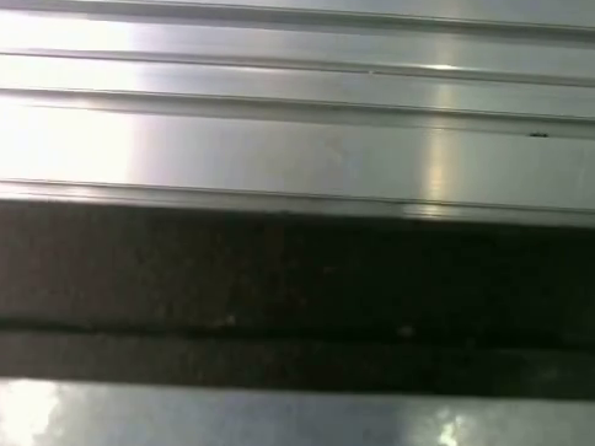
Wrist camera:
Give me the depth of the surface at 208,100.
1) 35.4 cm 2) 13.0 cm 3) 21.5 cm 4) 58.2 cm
3)
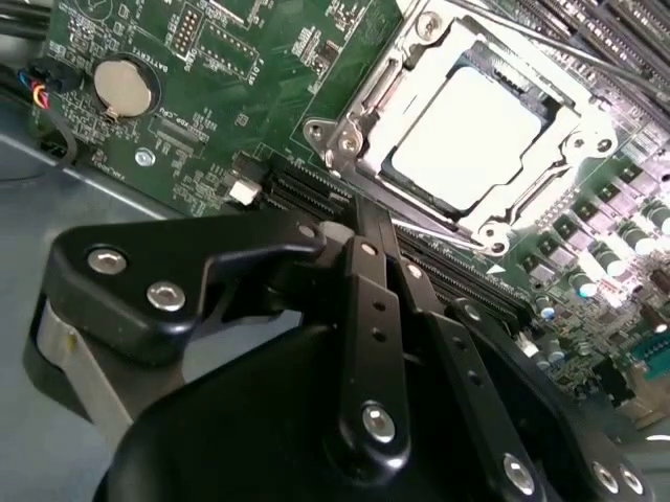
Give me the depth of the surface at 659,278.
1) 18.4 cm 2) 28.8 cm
1)
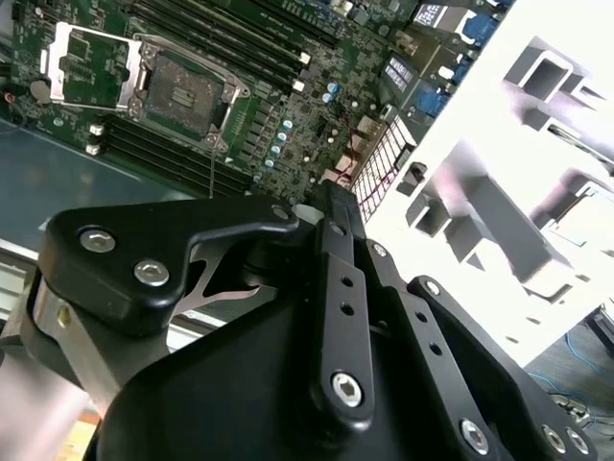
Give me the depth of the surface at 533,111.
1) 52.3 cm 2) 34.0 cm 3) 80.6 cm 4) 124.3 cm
2)
